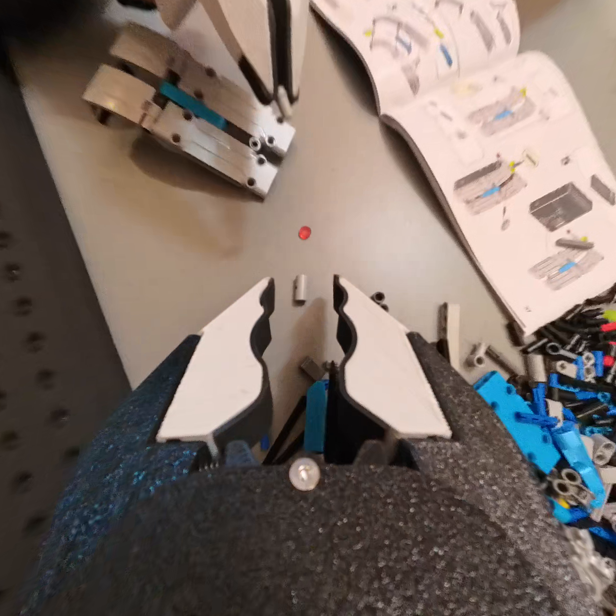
How far does point x=53, y=533 lie from the point of view of this shot in cm? Just the number. 4.7
Compute the depth of point x=82, y=456 in camera coordinates. In cm, please. Just the number. 13.2
distance point x=53, y=533 and point x=141, y=162
In cm, please. Just the number. 20.7
What is the depth value of point x=539, y=62 in cm? Just the number. 19.3
